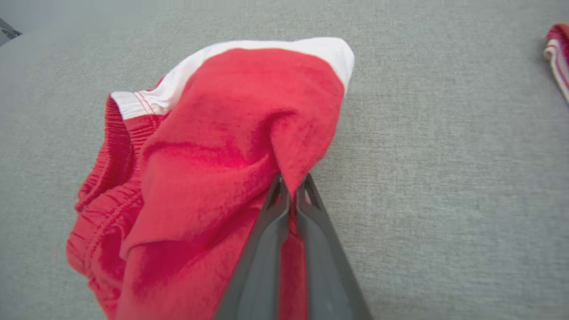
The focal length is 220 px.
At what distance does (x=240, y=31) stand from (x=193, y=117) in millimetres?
169

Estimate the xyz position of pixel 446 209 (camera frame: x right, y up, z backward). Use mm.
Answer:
(95, -30, -127)

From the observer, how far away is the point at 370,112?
0.159 meters

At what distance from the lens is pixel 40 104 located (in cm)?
23.5

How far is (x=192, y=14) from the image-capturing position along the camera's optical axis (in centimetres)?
25.8

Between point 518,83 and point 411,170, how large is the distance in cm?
10.9

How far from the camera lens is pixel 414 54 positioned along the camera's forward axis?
6.89 inches

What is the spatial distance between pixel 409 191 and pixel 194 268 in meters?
0.125

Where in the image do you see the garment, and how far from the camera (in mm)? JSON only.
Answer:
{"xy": [213, 156], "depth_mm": 99}

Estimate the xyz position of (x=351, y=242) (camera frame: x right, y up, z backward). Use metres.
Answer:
(0.039, -0.049, -0.129)

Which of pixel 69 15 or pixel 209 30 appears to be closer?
pixel 209 30

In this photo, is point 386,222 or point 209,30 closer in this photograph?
point 386,222

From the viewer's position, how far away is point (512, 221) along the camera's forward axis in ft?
0.390

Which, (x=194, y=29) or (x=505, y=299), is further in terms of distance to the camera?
(x=194, y=29)

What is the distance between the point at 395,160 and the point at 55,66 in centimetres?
40.4

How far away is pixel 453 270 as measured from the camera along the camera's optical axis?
0.116 meters

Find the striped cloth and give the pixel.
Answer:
(557, 58)

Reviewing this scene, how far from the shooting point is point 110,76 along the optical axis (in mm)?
228

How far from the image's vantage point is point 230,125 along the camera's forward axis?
0.094 m
